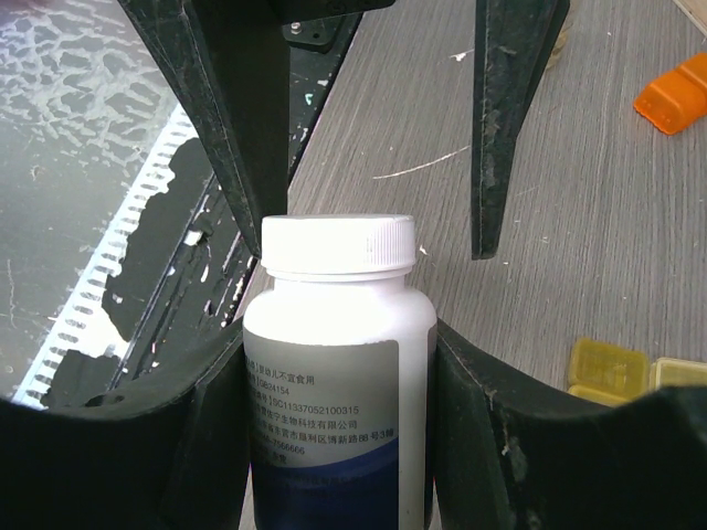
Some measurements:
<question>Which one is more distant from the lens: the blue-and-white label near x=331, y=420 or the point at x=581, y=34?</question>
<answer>The point at x=581, y=34 is more distant.</answer>
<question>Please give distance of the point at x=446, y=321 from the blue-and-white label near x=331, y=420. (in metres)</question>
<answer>Around 0.210 metres, point to point.</answer>
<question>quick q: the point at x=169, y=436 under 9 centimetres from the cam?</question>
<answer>Yes.</answer>
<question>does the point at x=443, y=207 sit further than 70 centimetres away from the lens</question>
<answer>No.</answer>
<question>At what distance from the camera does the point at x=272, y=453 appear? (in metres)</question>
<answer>About 0.100 metres from the camera.</answer>
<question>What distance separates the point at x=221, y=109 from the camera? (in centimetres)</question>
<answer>Depth: 10.0 centimetres.</answer>
